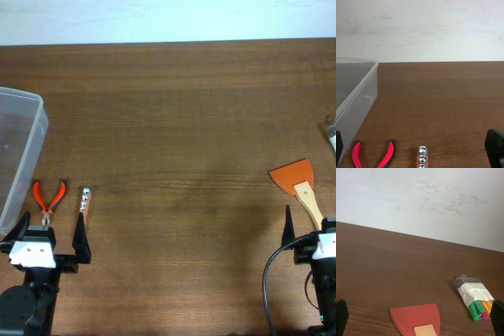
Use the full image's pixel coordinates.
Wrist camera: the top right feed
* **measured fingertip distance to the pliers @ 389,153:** 18.9 cm
